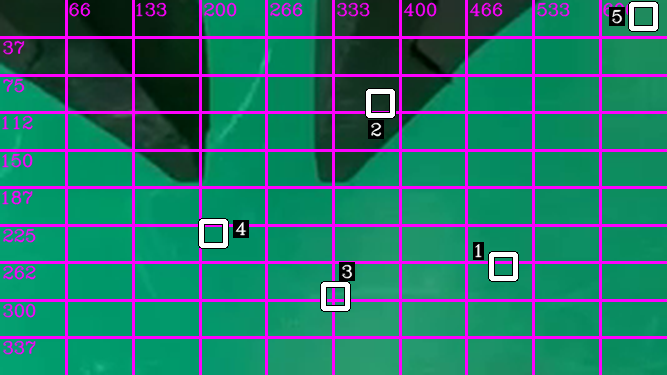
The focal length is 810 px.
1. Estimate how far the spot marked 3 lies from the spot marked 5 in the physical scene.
79 mm
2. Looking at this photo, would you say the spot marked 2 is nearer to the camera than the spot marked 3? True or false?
true
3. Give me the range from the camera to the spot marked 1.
158 mm
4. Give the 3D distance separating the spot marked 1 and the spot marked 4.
57 mm
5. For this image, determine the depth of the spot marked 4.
159 mm
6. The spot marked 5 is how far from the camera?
156 mm
